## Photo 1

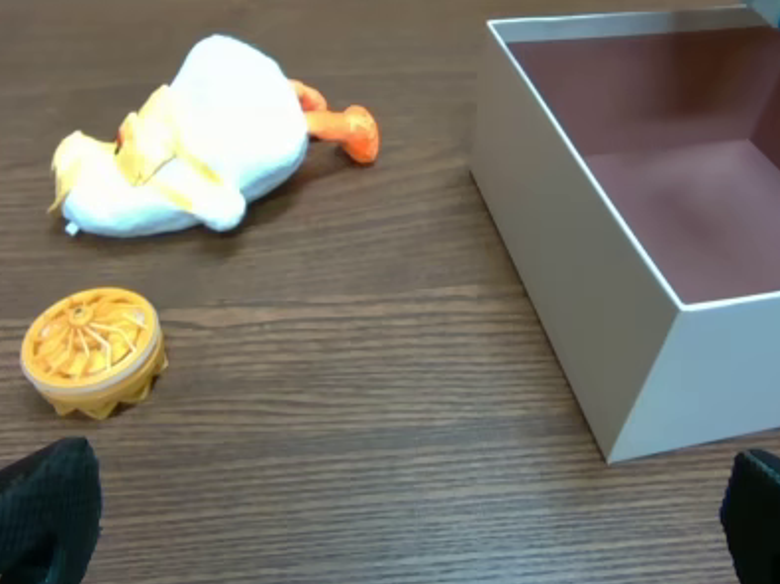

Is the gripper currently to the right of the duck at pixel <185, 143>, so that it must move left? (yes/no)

Yes.

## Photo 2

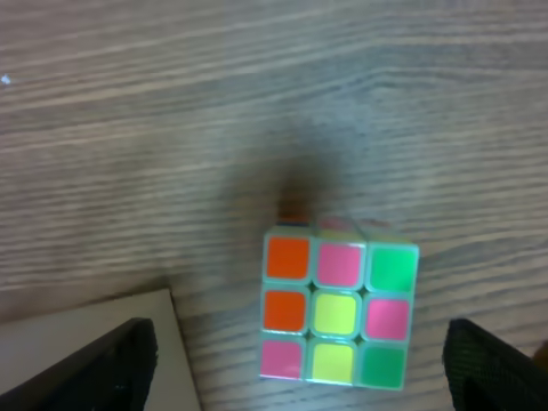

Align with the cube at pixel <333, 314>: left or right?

right

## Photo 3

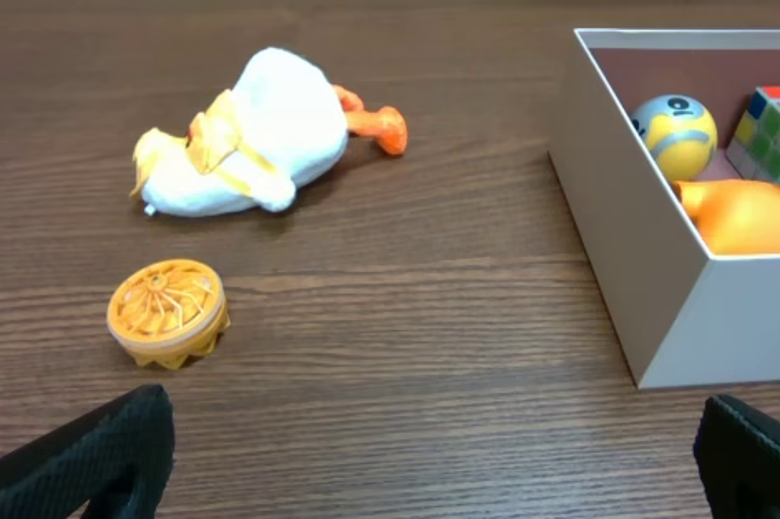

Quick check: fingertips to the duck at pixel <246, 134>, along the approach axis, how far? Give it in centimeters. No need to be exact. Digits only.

22

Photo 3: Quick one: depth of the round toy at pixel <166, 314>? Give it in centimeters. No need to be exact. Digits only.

25

